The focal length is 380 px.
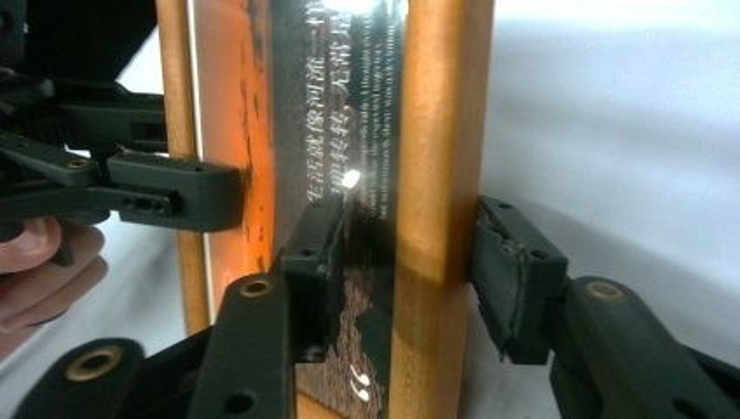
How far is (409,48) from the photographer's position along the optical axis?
7.9cm

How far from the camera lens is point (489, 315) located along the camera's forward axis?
3.29 inches

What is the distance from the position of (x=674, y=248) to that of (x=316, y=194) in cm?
10.9

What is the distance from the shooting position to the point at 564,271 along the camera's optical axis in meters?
0.069

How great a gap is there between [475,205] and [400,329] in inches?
1.36

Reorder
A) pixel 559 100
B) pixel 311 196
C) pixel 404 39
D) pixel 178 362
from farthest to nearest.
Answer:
pixel 559 100 → pixel 311 196 → pixel 404 39 → pixel 178 362

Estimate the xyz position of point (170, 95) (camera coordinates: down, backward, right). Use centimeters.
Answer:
(-4.2, -13.9, -7.3)

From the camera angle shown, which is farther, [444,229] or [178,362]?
[444,229]

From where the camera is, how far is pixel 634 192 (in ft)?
0.414

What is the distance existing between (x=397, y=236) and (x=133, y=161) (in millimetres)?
89

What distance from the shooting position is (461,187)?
0.276 feet

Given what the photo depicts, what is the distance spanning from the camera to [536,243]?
7.4cm

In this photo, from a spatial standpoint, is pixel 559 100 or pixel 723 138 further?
pixel 559 100

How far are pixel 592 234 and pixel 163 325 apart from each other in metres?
0.222

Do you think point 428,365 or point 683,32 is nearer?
point 428,365

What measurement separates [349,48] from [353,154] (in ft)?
0.081

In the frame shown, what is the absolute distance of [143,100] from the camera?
176 millimetres

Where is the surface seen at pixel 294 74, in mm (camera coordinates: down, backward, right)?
(-35, -97, -19)

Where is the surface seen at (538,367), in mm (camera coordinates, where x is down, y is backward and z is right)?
(50, -119, 53)

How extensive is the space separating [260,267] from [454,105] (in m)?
0.086

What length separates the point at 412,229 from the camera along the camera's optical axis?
8.3cm

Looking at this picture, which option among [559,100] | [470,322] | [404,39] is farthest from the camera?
[559,100]

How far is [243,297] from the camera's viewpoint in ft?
0.216
